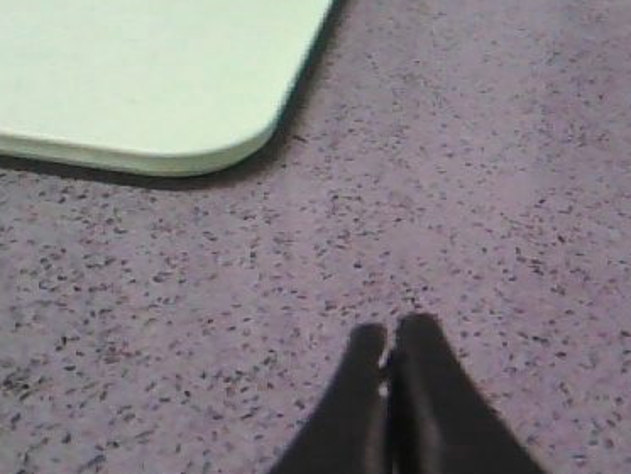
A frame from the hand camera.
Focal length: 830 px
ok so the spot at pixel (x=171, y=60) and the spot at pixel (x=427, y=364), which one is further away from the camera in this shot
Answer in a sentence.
The spot at pixel (x=171, y=60), it's more distant.
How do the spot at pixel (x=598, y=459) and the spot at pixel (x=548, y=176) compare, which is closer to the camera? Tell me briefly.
Looks like the spot at pixel (x=598, y=459).
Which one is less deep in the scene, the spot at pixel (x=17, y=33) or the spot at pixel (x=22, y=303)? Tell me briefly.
the spot at pixel (x=22, y=303)
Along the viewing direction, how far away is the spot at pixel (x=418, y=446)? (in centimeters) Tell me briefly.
About 8.4 cm from the camera.
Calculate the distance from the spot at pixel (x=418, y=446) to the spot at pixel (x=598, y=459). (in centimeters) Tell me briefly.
Around 11.5 cm.
